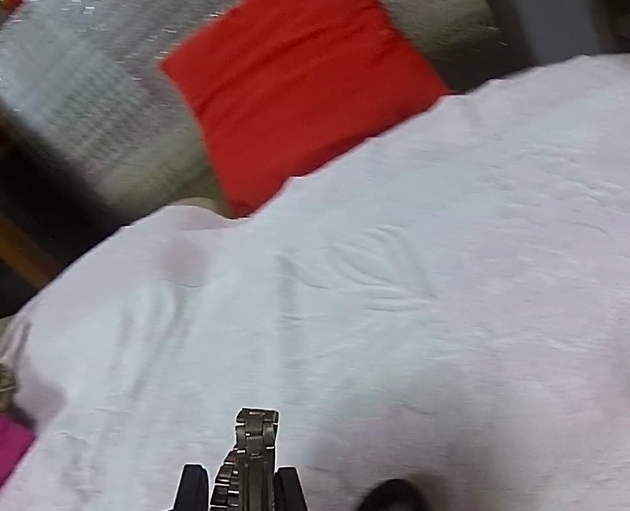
Between the metal watch at (252, 489) and point (155, 27), which is nearer the lens?
Answer:
Closer: the metal watch at (252, 489)
Say the depth of point (345, 321).
Answer:
That's 32.4 cm.
Need the closer of point (422, 379) and point (383, 154) to the camera.
Answer:
Point (422, 379) is closer to the camera.
